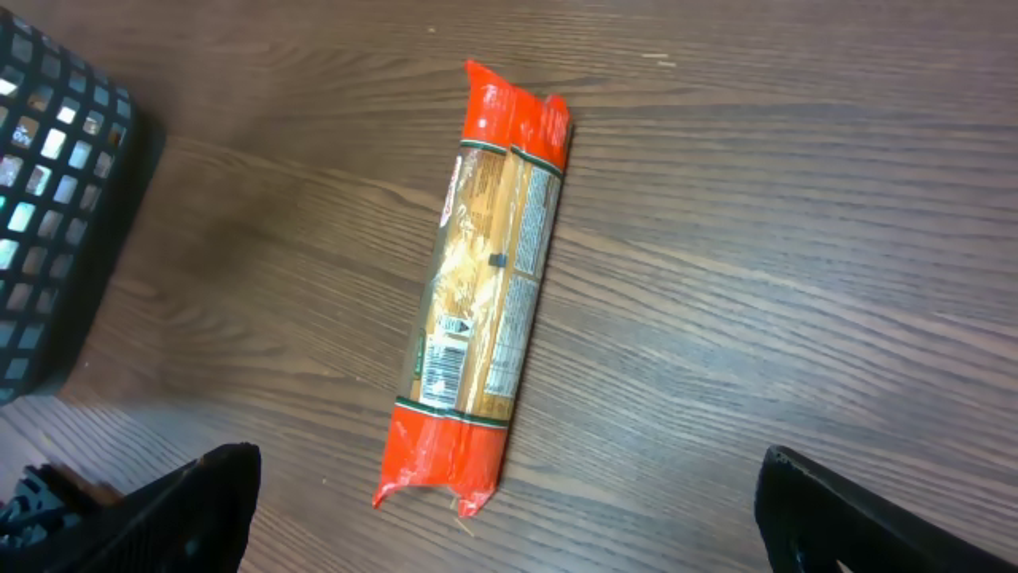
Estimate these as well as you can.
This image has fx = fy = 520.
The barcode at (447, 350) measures 0.024 m across.
